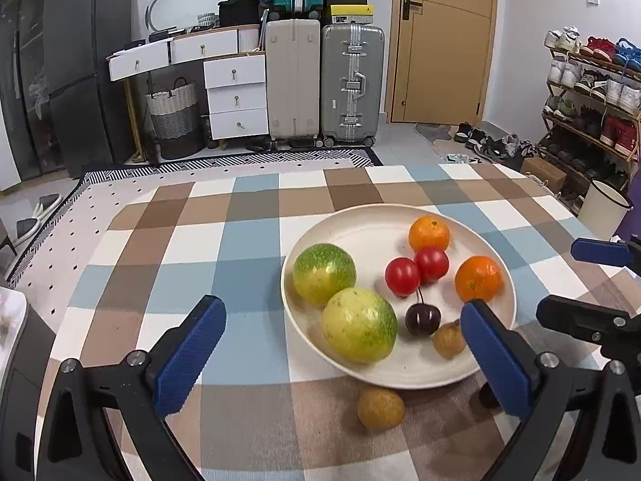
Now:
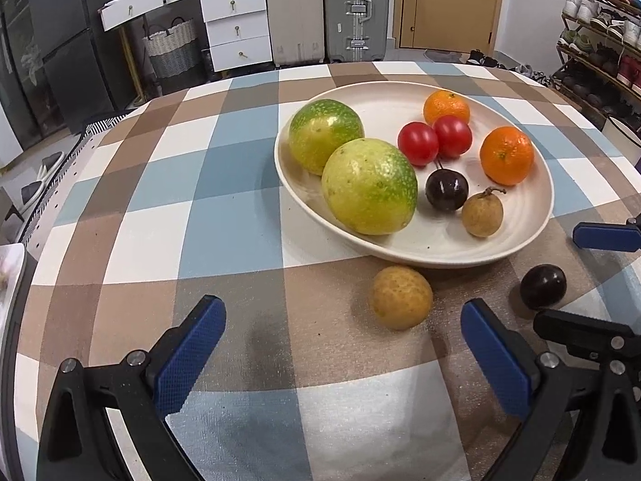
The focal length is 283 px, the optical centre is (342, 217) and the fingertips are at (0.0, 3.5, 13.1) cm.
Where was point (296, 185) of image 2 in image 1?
[298, 313]
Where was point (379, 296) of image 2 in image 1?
[364, 412]
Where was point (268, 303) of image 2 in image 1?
[277, 410]
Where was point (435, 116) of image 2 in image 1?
[418, 245]
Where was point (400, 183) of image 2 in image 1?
[383, 330]
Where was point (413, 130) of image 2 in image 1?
[398, 266]
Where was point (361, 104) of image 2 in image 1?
[354, 226]
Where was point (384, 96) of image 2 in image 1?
[375, 219]
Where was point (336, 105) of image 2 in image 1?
[334, 253]
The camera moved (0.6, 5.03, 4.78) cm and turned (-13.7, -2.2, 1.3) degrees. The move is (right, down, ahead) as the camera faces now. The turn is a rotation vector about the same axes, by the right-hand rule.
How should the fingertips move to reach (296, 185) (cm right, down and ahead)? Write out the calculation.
Match in image 1: (298, 313)
Lens distortion: too large to triangulate
Estimated depth ≈ 19.8 cm
Right of the camera = (x − centre x) × depth ÷ focal length = (296 − 342) × 19.8 ÷ 283 = -3.2 cm
Down from the camera = (y − centre y) × depth ÷ focal length = (185 − 217) × 19.8 ÷ 283 = -2.2 cm
Offset = (right, down, depth) − fingertips = (-3.2, -2.2, 19.8) − (0.0, 3.5, 13.1) = (-3.2, -5.7, 6.7) cm
Would the fingertips close on that exact spot? no
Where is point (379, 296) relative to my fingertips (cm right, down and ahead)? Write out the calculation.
Match in image 1: (364, 412)
Lens distortion: too large to triangulate
Estimated depth ≈ 13.2 cm
Right of the camera = (x − centre x) × depth ÷ focal length = (379 − 342) × 13.2 ÷ 283 = 1.7 cm
Down from the camera = (y − centre y) × depth ÷ focal length = (296 − 217) × 13.2 ÷ 283 = 3.7 cm
Offset = (right, down, depth) − fingertips = (1.7, 3.7, 13.2) − (0.0, 3.5, 13.1) = (1.7, 0.2, 0.1) cm
Would the fingertips close on that exact spot? yes
